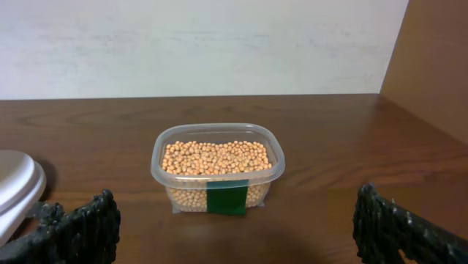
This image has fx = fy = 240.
Q: What's the along-axis gap between the gripper tips and the beans at pixel (216,155) (centimetres)? Tell me briefly.
A: The beans at pixel (216,155) is 20.0 cm ahead.
Q: How big is the sideways gap from the hand to the beans at pixel (216,155), and which way (centimetres)? Tell me briefly.
A: 2.2 cm to the left to line up with the beans at pixel (216,155).
